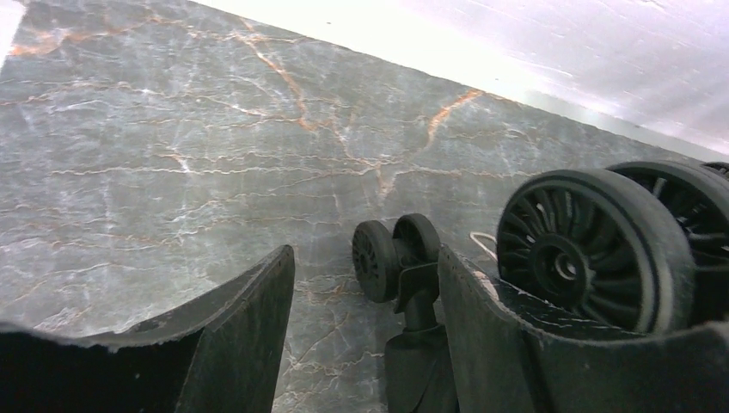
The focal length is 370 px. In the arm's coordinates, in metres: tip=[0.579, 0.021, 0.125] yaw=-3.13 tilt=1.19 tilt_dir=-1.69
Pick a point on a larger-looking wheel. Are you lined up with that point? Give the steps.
Larger-looking wheel: at (687, 187)
Where the gripper would land if lowered straight down: (316, 279)
Error right in the image ≈ 0.105 m
Error up in the image ≈ 0.020 m
Image right, in the arm's axes = (cos(yaw), sin(yaw)) = (cos(-3.13), sin(-3.13)) = (-1.000, -0.012)
Image up, in the arm's axes = (-sin(yaw), cos(yaw)) = (0.012, -1.000)
Move = error right · image right + error up · image up = 0.105 · (-1.000, -0.012) + 0.020 · (0.012, -1.000) = (-0.105, -0.021) m
New position = tip + move = (0.579, 0.021) + (-0.105, -0.021) = (0.474, 0.000) m
Distance to move = √((-0.105)² + (-0.021)²) = 0.107 m
Lined up (within 0.02 m)? 0.107 ≥ 0.02, so no
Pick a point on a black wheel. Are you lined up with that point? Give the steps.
Black wheel: at (373, 249)
Where the gripper would land if lowered straight down: (316, 279)
Error right in the image ≈ 0.026 m
Error up in the image ≈ 0.014 m
Image right, in the arm's axes = (cos(yaw), sin(yaw)) = (cos(-3.13), sin(-3.13)) = (-1.000, -0.012)
Image up, in the arm's axes = (-sin(yaw), cos(yaw)) = (0.012, -1.000)
Move = error right · image right + error up · image up = 0.026 · (-1.000, -0.012) + 0.014 · (0.012, -1.000) = (-0.026, -0.014) m
New position = tip + move = (0.579, 0.021) + (-0.026, -0.014) = (0.553, 0.007) m
Distance to move = √((-0.026)² + (-0.014)²) = 0.030 m
Lined up (within 0.02 m)? 0.030 ≥ 0.02, so no
